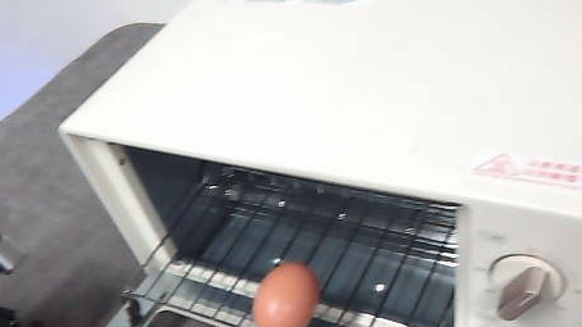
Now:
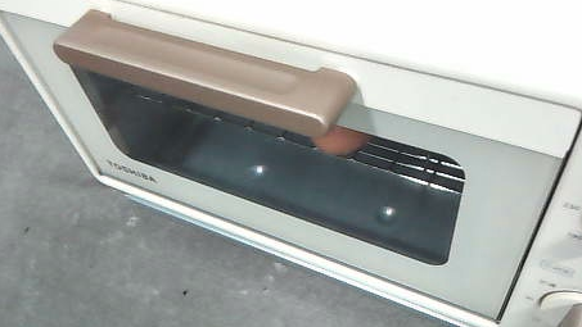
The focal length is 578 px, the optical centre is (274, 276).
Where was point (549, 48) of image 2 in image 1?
[442, 167]
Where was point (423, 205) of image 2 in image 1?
[405, 284]
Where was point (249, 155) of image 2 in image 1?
[271, 250]
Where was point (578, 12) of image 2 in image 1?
[462, 143]
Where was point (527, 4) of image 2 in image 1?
[430, 140]
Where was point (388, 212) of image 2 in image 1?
[378, 290]
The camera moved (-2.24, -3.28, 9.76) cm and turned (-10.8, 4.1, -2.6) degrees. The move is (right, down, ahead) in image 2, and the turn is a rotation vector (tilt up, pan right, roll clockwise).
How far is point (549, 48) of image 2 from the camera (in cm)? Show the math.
Same point in image 1: (442, 167)
Lens distortion: small
With the camera's turn undone = (442, 167) rotated by (10.8, -4.1, 2.6) degrees = (413, 59)
Disparity in x = 413 − 549 = -136 px
Pixels from centre = 413 − 274 = 139 px
Depth = (focal length × move right − pixels from centre × move ahead) / disparity = (578 × (-2.24) − 139 × 9.76) / (-136) = (-1294.72 − 1356.64) / (-136) = -2651.36 / (-136) = 19.5 cm
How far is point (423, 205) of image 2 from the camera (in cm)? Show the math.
Same point in image 1: (405, 284)
Lens distortion: small
With the camera's turn undone = (405, 284) rotated by (10.8, -4.1, 2.6) degrees = (366, 180)
Disparity in x = 366 − 423 = -57 px
Pixels from centre = 366 − 274 = 92 px
Depth = (focal length × move right − pixels from centre × move ahead) / disparity = (578 × (-2.24) − 92 × 9.76) / (-57) = (-1294.72 − 897.92) / (-57) = -2192.64 / (-57) = 38.5 cm
